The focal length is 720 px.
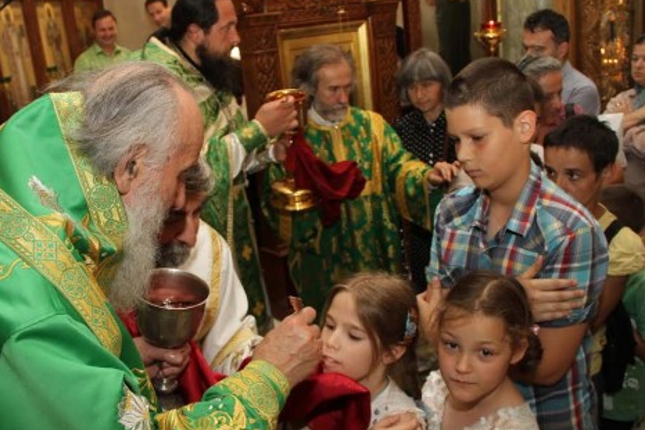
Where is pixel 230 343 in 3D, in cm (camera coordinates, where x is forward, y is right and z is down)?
(205, -26, 37)

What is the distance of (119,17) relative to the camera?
9.82 meters

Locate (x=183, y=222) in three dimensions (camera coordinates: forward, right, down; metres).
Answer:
(1.72, -0.34, 0.02)

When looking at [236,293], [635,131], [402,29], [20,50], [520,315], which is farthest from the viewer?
[20,50]

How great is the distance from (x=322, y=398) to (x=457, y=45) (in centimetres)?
576

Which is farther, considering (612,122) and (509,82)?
(612,122)

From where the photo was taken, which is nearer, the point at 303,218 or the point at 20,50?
the point at 303,218

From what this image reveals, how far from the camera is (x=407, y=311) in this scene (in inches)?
74.0

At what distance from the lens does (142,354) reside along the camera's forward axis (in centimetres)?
166

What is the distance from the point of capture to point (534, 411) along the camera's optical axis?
1939mm

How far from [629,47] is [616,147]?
4.66m

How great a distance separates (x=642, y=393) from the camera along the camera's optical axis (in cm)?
243

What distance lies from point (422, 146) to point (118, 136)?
9.17 feet

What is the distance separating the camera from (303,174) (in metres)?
3.59

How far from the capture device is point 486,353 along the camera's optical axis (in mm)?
1699

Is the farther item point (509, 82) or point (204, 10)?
point (204, 10)

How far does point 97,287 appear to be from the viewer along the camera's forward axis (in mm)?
1274

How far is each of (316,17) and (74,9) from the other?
225 inches

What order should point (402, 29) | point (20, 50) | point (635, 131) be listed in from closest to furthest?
1. point (635, 131)
2. point (402, 29)
3. point (20, 50)

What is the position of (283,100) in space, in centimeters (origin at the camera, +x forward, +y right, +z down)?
(319, -17, -51)

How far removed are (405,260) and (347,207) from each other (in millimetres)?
665

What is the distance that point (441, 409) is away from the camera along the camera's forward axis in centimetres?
190

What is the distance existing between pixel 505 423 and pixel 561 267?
0.40 m
